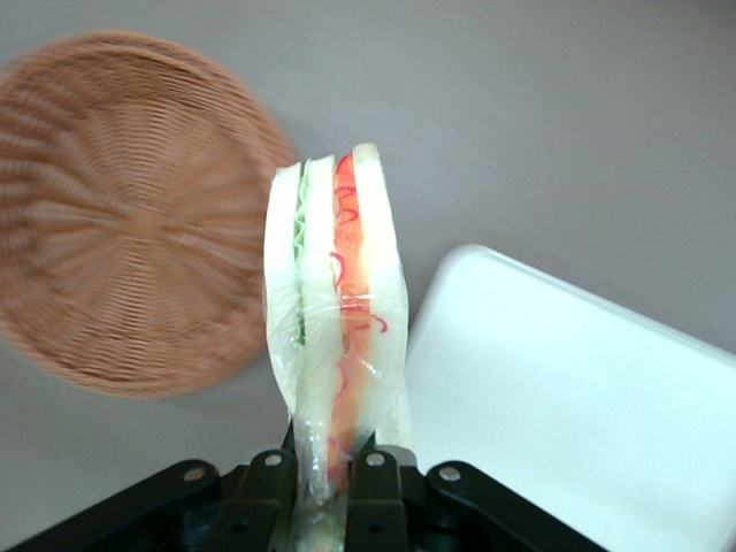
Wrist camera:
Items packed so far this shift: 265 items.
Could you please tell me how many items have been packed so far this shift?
So far this shift, 265 items have been packed.
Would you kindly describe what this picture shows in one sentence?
A black gripper holds a sandwich in clear wrapping above a grey surface, with a round woven basket on the left and a white tray on the right.
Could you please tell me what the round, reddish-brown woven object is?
It is a basket.
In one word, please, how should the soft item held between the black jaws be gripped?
Gently
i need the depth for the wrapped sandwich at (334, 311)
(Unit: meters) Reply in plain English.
Looking through the camera, the wrapped sandwich at (334, 311) is about 0.136 meters away.
